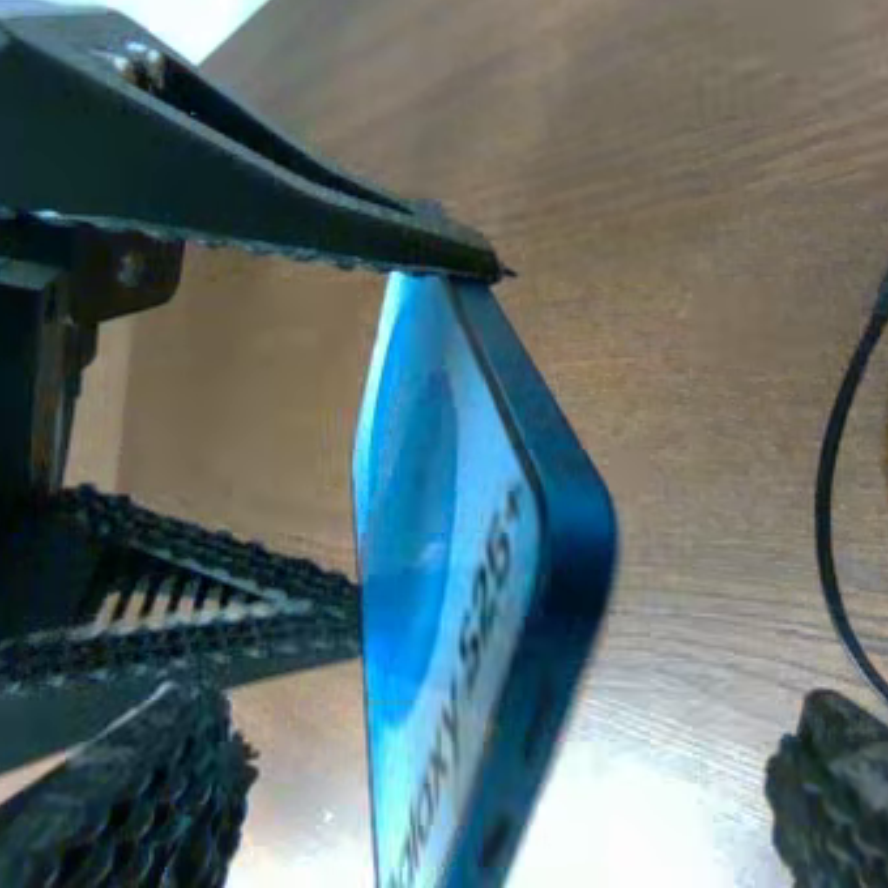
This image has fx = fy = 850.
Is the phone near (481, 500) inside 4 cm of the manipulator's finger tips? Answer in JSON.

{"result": true}

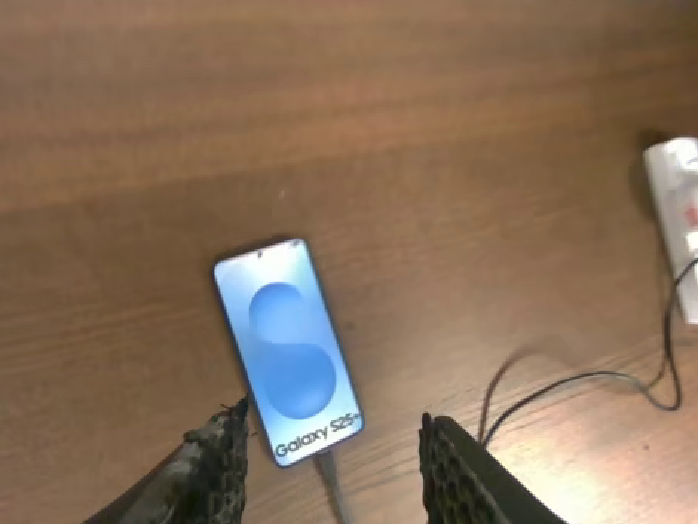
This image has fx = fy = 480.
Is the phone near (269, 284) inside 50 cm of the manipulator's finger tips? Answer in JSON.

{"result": true}

